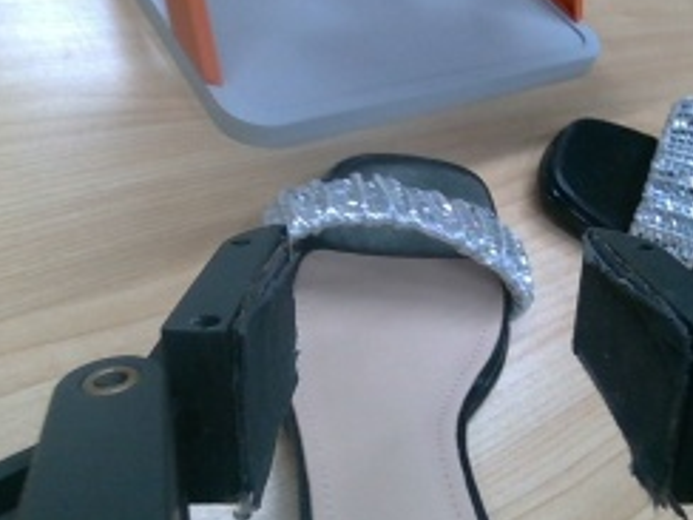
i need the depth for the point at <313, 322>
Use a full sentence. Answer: The distance from the camera to the point at <313, 322> is 7.8 inches.
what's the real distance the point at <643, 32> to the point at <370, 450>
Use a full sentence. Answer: The real-world distance between the point at <643, 32> and the point at <370, 450> is approximately 14.7 inches.
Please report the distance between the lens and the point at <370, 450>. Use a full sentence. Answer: The camera is separated from the point at <370, 450> by 6.5 inches.
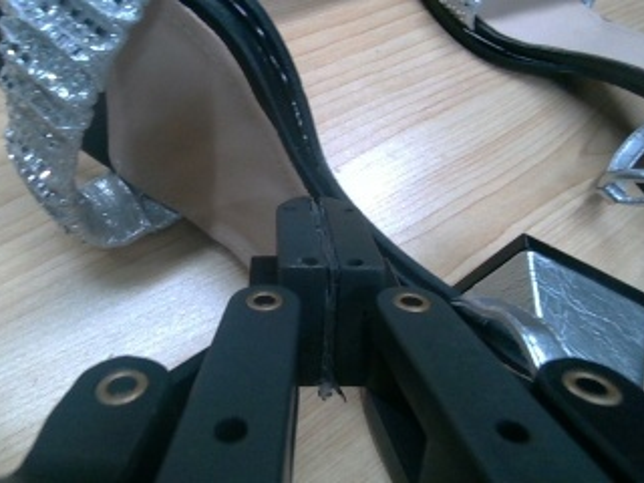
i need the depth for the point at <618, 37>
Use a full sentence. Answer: The distance from the camera to the point at <618, 37> is 9.8 inches.
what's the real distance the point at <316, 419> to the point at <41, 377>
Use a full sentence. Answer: The real-world distance between the point at <316, 419> and the point at <41, 377> is approximately 3.6 inches.
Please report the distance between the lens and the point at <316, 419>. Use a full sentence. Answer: The camera is separated from the point at <316, 419> by 5.8 inches.
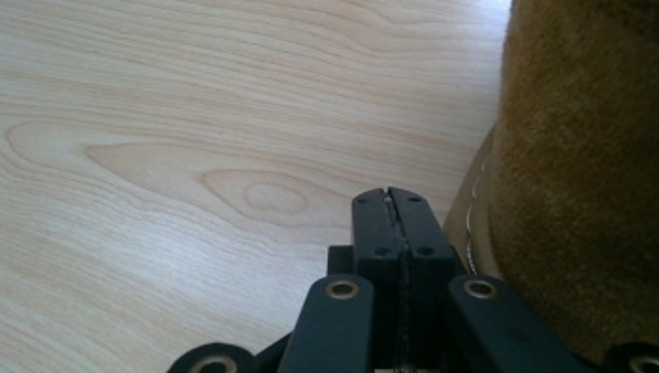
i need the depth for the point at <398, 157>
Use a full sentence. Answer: The distance from the camera to the point at <398, 157> is 6.5 inches.
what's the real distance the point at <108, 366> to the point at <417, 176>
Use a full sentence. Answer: The real-world distance between the point at <108, 366> and the point at <417, 176> is approximately 4.8 inches.
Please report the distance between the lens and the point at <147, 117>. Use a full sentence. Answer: The camera is separated from the point at <147, 117> by 7.4 inches.
